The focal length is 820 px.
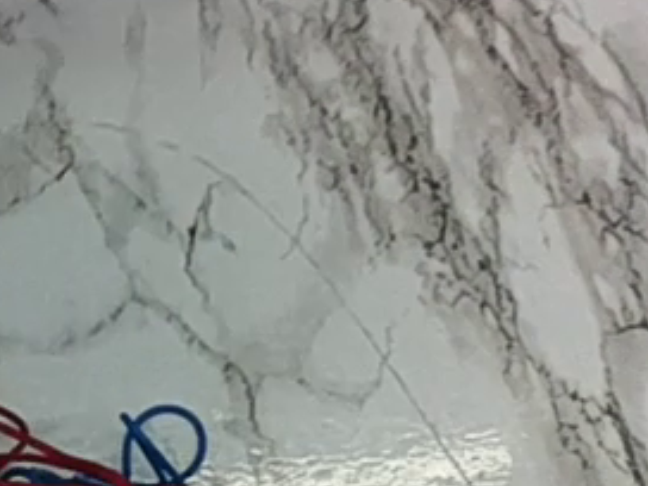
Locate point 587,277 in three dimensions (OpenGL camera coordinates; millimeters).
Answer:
(79, -9, -238)

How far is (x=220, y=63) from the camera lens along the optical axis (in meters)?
0.234

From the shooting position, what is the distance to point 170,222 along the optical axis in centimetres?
21.4

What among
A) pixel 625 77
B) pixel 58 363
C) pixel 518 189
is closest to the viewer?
pixel 58 363

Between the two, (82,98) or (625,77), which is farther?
(625,77)

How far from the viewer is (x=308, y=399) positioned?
0.675ft

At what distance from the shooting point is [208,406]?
0.199 m

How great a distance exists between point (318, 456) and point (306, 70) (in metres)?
0.110

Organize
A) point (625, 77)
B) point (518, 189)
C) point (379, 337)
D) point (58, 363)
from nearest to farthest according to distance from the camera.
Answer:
point (58, 363), point (379, 337), point (518, 189), point (625, 77)

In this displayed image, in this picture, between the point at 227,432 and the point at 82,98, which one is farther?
the point at 82,98

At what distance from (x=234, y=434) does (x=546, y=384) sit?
0.290 feet

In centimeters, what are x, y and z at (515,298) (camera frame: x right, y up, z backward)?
(5.4, -1.5, -22.9)

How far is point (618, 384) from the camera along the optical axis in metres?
0.228

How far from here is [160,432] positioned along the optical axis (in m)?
0.194

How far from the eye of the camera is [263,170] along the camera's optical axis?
225 millimetres

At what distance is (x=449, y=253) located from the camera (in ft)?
0.752

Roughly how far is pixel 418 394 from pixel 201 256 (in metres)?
0.067

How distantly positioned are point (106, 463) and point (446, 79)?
150 mm

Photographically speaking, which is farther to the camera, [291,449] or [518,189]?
[518,189]

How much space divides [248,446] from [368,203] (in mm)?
75

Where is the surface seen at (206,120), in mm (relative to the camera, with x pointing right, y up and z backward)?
(-32, 34, -227)

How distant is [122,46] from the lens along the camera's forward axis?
0.753 ft

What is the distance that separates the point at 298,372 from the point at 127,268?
0.052 m
